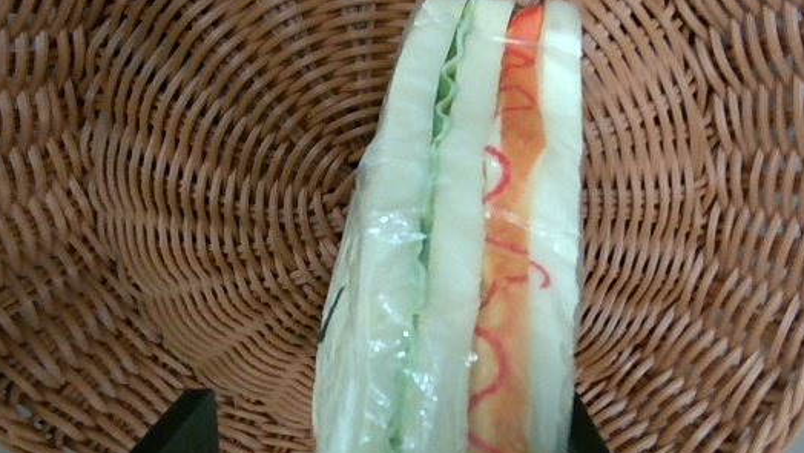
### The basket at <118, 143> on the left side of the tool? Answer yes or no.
yes

